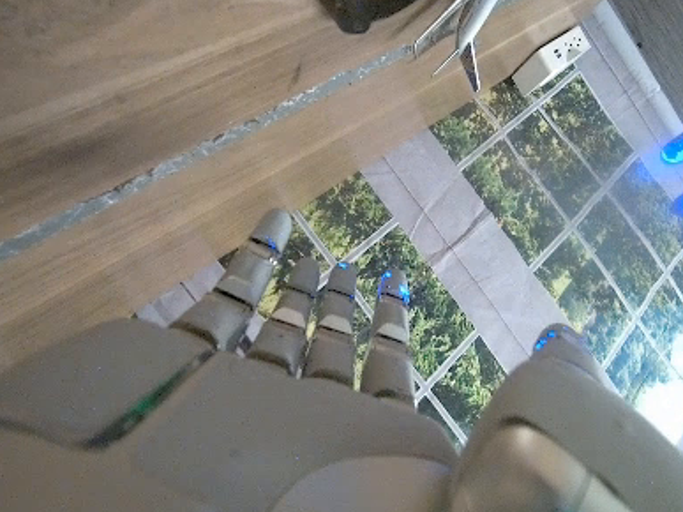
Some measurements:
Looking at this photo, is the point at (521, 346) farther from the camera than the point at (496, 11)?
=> Yes
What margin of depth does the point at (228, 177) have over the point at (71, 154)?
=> 12.2 cm
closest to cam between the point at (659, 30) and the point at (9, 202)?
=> The point at (9, 202)
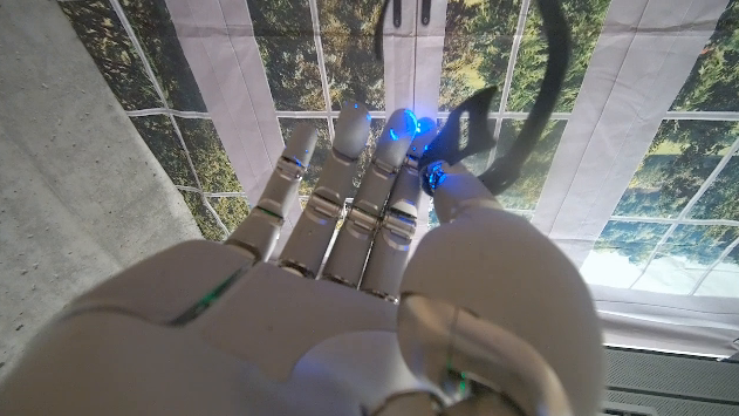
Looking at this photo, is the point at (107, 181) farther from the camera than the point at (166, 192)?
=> No
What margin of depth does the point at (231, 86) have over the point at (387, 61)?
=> 7.4 cm
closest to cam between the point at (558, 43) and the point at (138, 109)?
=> The point at (558, 43)
